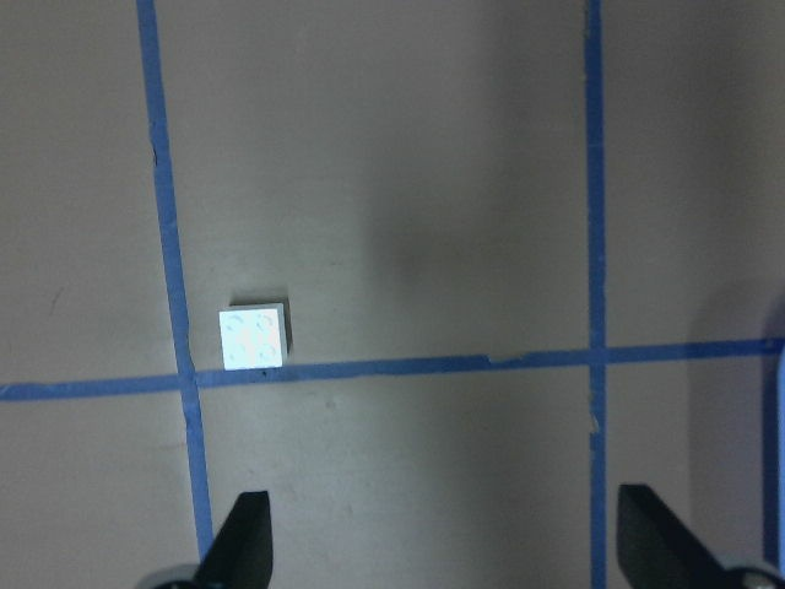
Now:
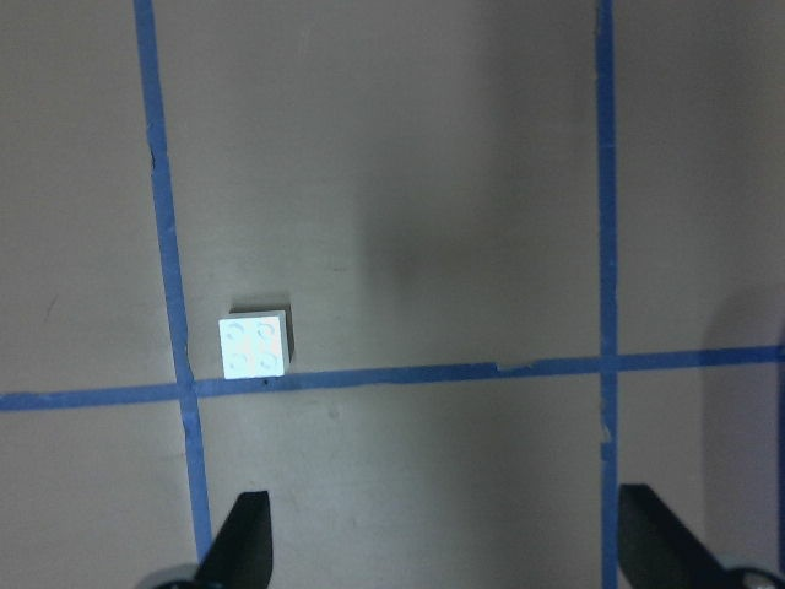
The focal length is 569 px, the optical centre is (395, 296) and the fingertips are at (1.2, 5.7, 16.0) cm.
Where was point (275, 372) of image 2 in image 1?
[274, 363]
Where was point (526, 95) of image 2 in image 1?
[517, 98]
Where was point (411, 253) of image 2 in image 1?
[408, 248]
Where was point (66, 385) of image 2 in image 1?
[71, 376]
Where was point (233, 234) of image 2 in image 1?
[233, 230]
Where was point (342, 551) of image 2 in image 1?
[338, 537]
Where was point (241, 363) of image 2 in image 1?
[240, 354]
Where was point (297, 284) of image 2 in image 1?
[295, 277]
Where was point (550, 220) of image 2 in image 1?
[540, 217]
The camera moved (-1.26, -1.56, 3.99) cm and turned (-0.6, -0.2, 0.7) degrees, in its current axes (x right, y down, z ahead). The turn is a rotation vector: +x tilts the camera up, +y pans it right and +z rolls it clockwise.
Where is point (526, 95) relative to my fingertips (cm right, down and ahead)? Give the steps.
In image 1: (517, 98)
Lens distortion: small
Without the rotation = (517, 98) rotated by (0.6, 0.2, -0.7) degrees = (517, 90)
Shift in x = 517 − 526 = -9 px, too small to triangulate
Estimated depth ≈ 30.4 cm
Right of the camera = (x − centre x) × depth / focal length = (526 − 395) × 30.4 / 569 = 7.0 cm
Down from the camera = (y − centre y) × depth / focal length = (95 − 296) × 30.4 / 569 = -10.7 cm
Offset = (right, down, depth) − fingertips = (7.0, -10.7, 30.4) − (1.2, 5.7, 16.0) = (5.8, -16.4, 14.4) cm
Is that point where the fingertips would close? no
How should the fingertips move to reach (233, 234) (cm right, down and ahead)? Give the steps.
In image 1: (233, 230)
Lens distortion: small
Without the rotation = (233, 230) rotated by (0.6, 0.2, -0.7) degrees = (234, 226)
Shift in y = 226 − 234 = -8 px, too small to triangulate
Estimated depth ≈ 31.2 cm
Right of the camera = (x − centre x) × depth / focal length = (233 − 395) × 31.2 / 569 = -8.9 cm
Down from the camera = (y − centre y) × depth / focal length = (234 − 296) × 31.2 / 569 = -3.4 cm
Offset = (right, down, depth) − fingertips = (-8.9, -3.4, 31.2) − (1.2, 5.7, 16.0) = (-10.1, -9.1, 15.2) cm
Is that point where the fingertips would close? no
